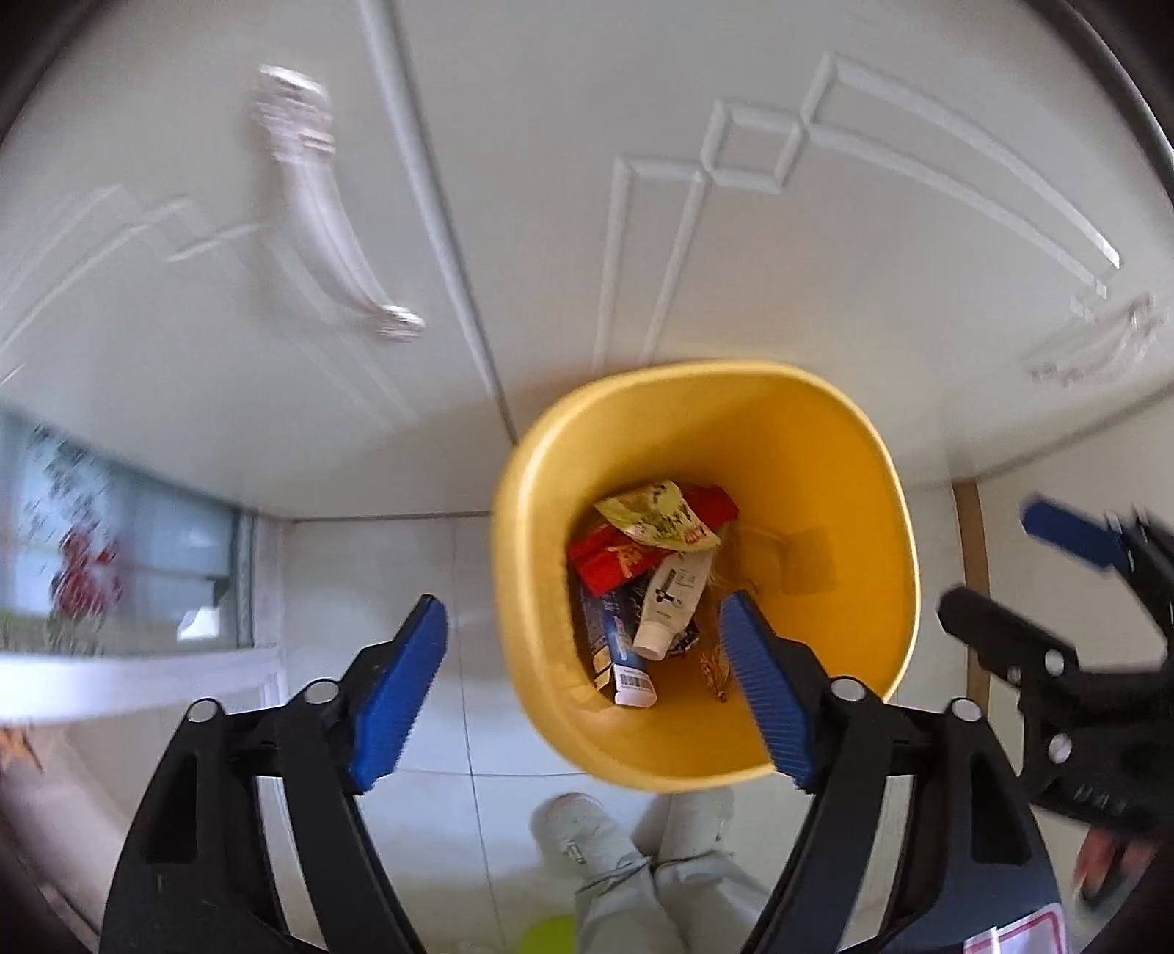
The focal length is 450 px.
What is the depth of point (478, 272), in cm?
15.5
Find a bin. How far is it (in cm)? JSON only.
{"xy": [797, 455], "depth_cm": 28.5}
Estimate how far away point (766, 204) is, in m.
0.120
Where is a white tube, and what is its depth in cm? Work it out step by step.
Location: (679, 581)
Edge pixels: (647, 590), (695, 609)
Size in the image = √((695 - 647)² + (609 - 590)²) = 52 px
Actual size ≈ 4.1 cm
Distance = focal length × actual size / size in the image = 450 × 4.1 / 52 = 35.5 cm
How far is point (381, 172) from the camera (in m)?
0.101
